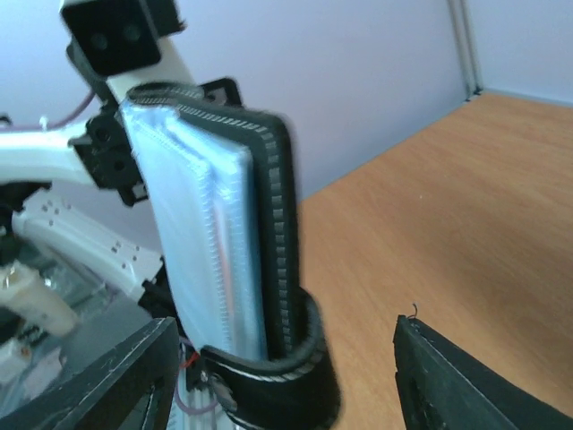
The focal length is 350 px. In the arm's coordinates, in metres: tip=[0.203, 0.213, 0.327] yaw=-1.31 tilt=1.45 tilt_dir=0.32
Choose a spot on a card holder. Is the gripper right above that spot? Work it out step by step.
Card holder: at (285, 318)
Going straight down, the gripper lands at: (286, 337)
Gap right in the image ≈ 0.006 m
Gap up in the image ≈ -0.007 m (measured parallel to the ground, though from here the point appears above the landing spot)
Image right, in the arm's axes = (cos(yaw), sin(yaw)) = (cos(-1.31), sin(-1.31)) = (0.258, -0.966)
Image up, in the arm's axes = (-sin(yaw), cos(yaw)) = (0.966, 0.258)
Move = gap right × image right + gap up × image up = 0.006 × (0.258, -0.966) + (-0.007) × (0.966, 0.258) = (-0.005, -0.008) m
Target = tip + move = (0.203, 0.213) + (-0.005, -0.008) = (0.198, 0.205) m
Length of the move = √((-0.005)² + (-0.008)²) = 0.009 m
Lined up (within 0.02 m)? 0.009 < 0.02, so yes
